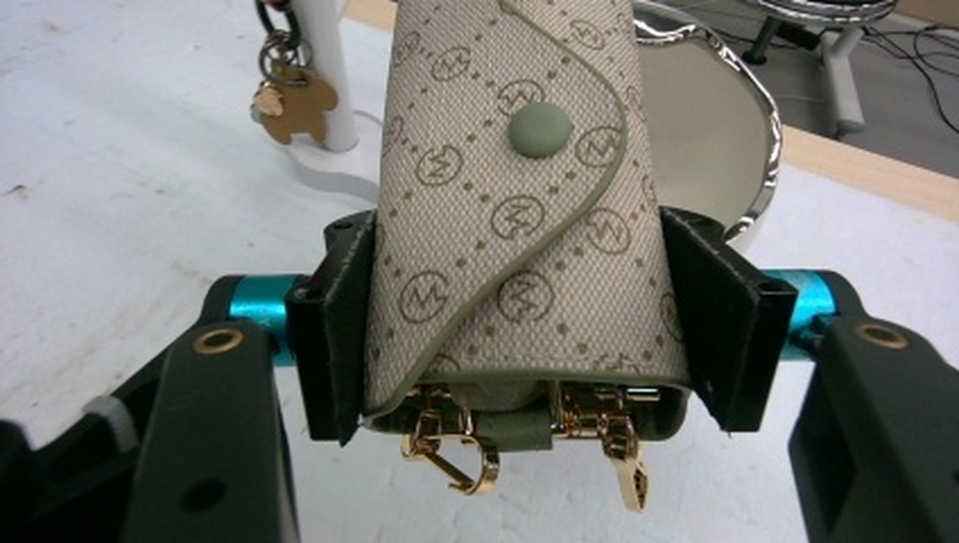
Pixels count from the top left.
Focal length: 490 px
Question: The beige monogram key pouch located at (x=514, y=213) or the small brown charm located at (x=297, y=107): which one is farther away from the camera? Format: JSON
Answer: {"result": "small brown charm"}

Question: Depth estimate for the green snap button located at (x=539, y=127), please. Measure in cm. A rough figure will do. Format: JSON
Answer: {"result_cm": 9}

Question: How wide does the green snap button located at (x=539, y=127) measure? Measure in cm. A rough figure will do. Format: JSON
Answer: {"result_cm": 1}

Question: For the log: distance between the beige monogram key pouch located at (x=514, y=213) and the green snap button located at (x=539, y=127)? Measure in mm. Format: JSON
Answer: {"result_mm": 17}

